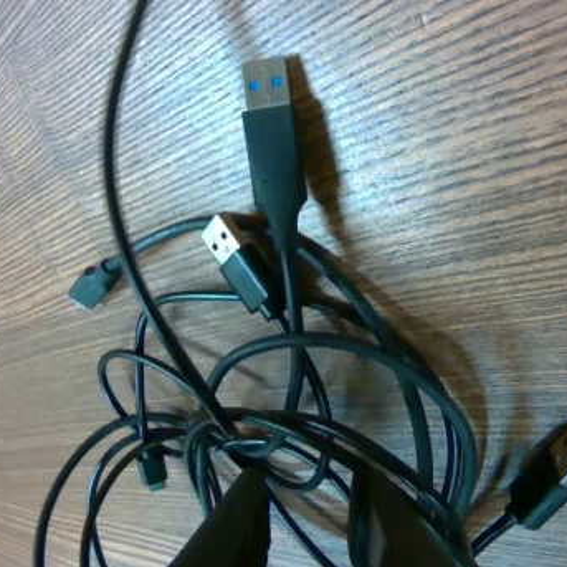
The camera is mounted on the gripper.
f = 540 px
Would it be correct to say the tiny plug at <90, 290> sits farther from the lens than the blue-tipped plug at <268, 83>?
=> Yes
From the camera's view, which side of the tiny plug at <90, 290>, left or right, is nearer to the gripper?
=> Right
A point further along the ray from the tiny plug at <90, 290> past the blue-tipped plug at <268, 83> lies on which side of the blue-tipped plug at <268, 83>, left or right?
=> Right
Relative to the blue-tipped plug at <268, 83>, does the tiny plug at <90, 290> belong to the foreground or the background of the shot?
=> The background
